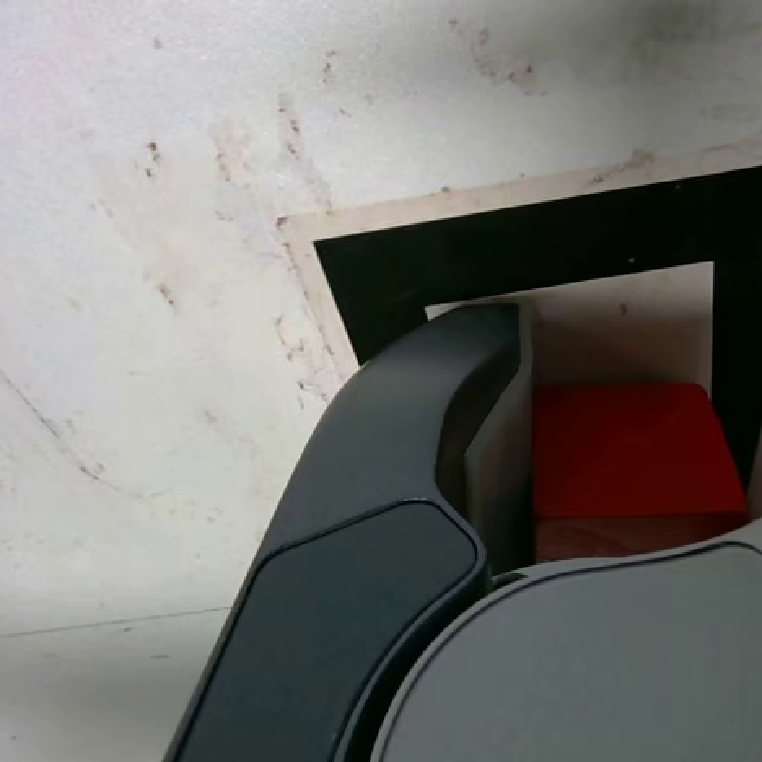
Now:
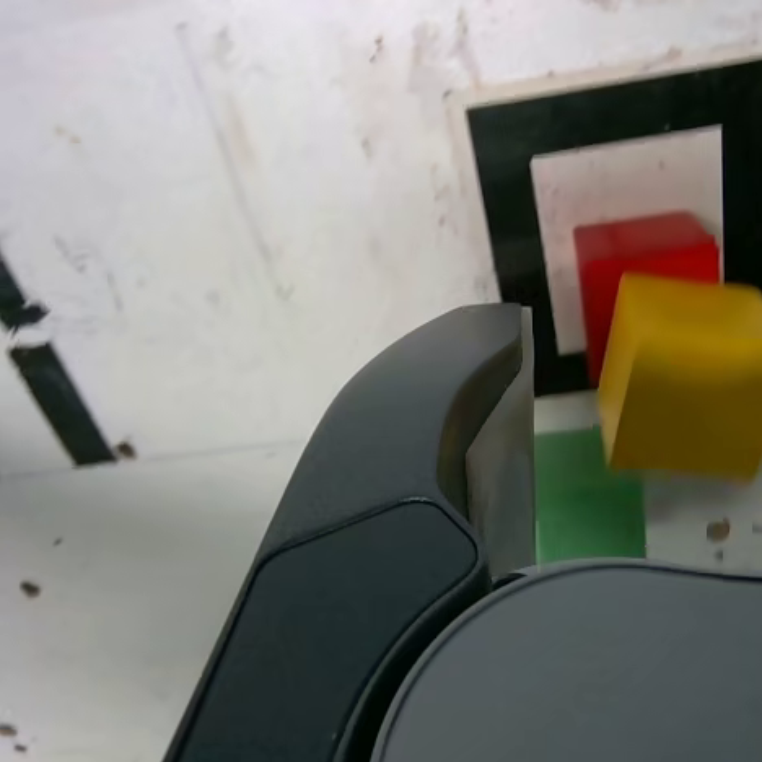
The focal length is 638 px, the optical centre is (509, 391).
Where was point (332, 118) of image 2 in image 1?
[104, 257]
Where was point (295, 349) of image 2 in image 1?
[126, 529]
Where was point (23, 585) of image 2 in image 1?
out of view
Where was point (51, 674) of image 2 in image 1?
out of view
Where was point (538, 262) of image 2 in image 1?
hidden
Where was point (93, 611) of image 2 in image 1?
out of view
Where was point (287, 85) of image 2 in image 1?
[15, 211]
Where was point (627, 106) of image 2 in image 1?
[569, 234]
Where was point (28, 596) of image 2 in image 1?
out of view
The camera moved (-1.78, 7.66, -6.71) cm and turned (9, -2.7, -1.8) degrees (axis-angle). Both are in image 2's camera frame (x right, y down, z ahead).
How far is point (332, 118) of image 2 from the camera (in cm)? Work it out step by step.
In image 1: (104, 257)
Lens distortion: small
With the camera's turn undone = (104, 257) rotated by (-9, 2.7, 1.8) degrees = (156, 350)
Shift in y = 350 - 118 = 232 px
Pixels from centre = 350 - 391 = -41 px
Depth = (focal length * move down - pixels from centre * move ahead) / shift = (638 * 7.66 - (-41) * (-6.71)) / 232 = (4887.08 - 275.11) / 232 = 4611.97 / 232 = 19.9 cm
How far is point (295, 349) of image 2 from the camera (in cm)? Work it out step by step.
In image 1: (126, 529)
Lens distortion: small
With the camera's turn undone = (126, 529) rotated by (-9, 2.7, 1.8) degrees = (144, 621)
Shift in y = 621 - 349 = 272 px
Pixels from centre = 621 - 391 = 230 px
Depth = (focal length * move down - pixels from centre * move ahead) / shift = (638 * 7.66 - 230 * (-6.71)) / 272 = (4887.08 - (-1543.3)) / 272 = 6430.38 / 272 = 23.6 cm
